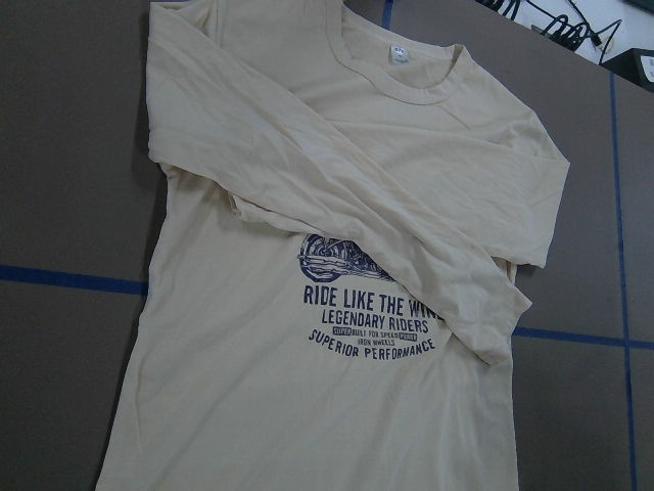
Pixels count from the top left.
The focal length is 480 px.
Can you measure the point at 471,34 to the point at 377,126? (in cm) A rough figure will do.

Somewhere around 20 centimetres.

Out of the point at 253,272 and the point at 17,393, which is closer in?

The point at 17,393 is nearer.

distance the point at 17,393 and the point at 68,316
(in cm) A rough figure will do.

approx 6 centimetres

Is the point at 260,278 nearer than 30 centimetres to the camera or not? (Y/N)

N.

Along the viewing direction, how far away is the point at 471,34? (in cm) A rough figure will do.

57 centimetres or so.

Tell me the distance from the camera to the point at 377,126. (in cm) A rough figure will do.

Somewhere near 48 centimetres.

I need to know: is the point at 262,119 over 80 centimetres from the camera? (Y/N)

N.

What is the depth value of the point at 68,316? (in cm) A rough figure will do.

The depth is 33 centimetres.

